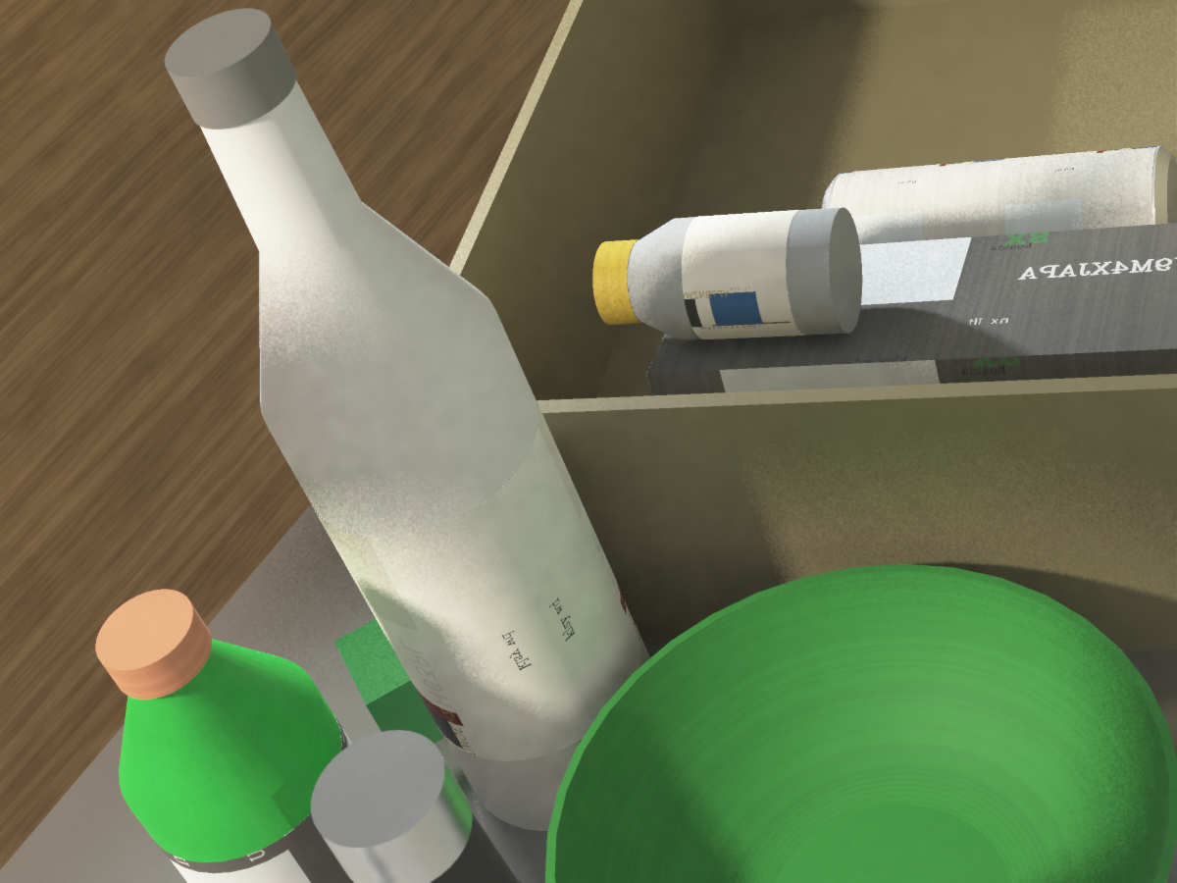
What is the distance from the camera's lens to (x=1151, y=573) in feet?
2.170

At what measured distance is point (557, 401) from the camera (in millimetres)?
683

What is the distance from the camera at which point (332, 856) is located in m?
0.626

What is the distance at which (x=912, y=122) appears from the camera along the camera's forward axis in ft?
3.059

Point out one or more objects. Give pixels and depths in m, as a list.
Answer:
- block (384, 682): 0.738 m

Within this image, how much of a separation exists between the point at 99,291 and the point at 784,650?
477 millimetres

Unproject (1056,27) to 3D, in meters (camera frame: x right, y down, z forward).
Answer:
(0.214, -0.189, 0.950)

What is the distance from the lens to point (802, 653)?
26.99 inches

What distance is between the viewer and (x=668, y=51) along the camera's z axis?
954mm

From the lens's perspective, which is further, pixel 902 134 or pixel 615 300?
pixel 902 134

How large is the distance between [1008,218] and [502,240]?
0.193 meters

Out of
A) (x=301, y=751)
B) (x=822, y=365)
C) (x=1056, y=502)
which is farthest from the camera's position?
(x=822, y=365)

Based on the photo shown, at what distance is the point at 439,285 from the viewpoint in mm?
595

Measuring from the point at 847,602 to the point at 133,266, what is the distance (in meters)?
0.495

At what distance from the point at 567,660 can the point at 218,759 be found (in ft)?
0.399

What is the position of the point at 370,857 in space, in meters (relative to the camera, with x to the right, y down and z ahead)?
(-0.045, 0.086, 0.427)

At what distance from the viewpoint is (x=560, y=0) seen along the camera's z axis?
126.5 centimetres

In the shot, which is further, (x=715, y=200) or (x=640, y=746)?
(x=715, y=200)
